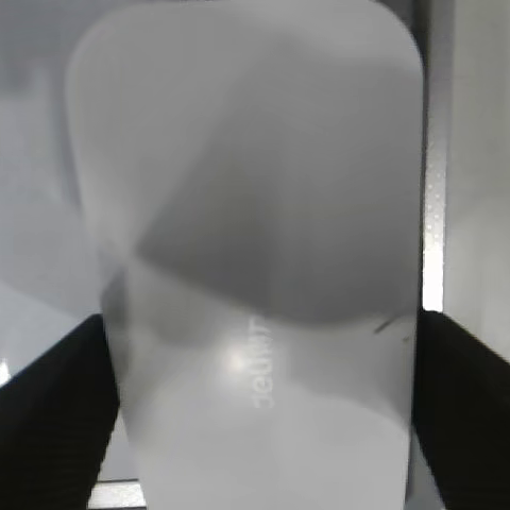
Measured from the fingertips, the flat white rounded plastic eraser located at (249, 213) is 4.1cm away.
